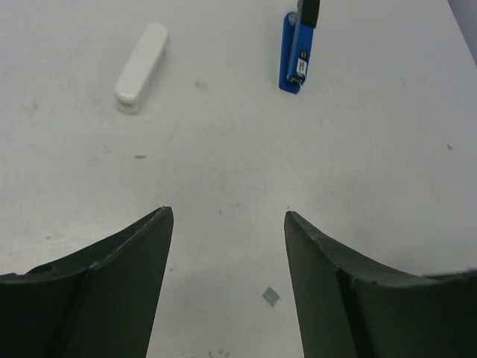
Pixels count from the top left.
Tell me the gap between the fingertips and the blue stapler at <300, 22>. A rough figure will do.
Around 37 cm
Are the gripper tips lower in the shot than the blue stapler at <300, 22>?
Yes
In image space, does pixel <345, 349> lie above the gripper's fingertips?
No
